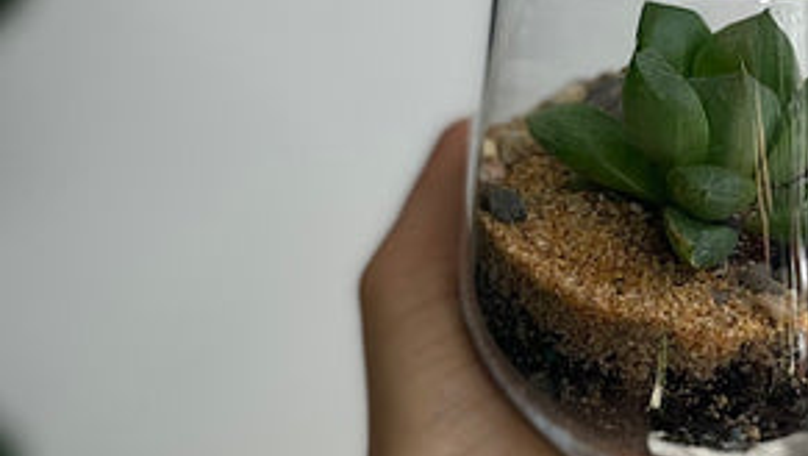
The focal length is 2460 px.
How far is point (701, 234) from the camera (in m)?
0.40
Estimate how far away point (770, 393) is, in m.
0.41
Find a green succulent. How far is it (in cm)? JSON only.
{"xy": [714, 134], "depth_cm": 40.4}
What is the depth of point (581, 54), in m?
0.42
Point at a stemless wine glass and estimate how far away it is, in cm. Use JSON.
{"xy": [720, 148], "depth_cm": 40.3}
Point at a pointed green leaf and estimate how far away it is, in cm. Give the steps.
Position in the image: (595, 148)
Opposite edges: (537, 109), (665, 193)
Size in pixels = sqrt((665 - 537)^2 + (193 - 109)^2) = 153 px
True size: about 2.6 cm
Depth = focal length * true size / size in pixels = 2460 * 2.6 / 153 = 41.8 cm
